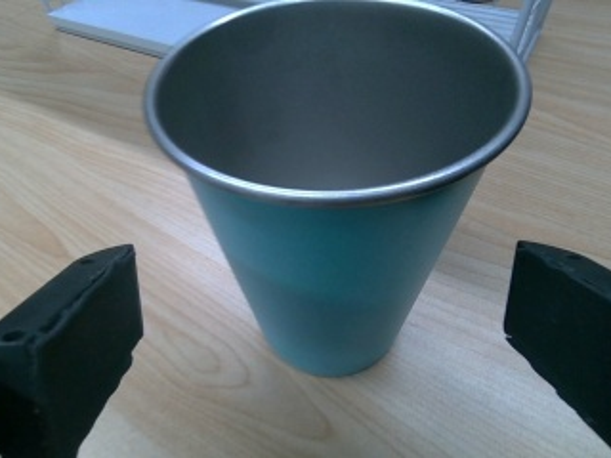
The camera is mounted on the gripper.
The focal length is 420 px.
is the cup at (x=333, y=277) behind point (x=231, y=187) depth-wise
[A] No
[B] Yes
[B] Yes

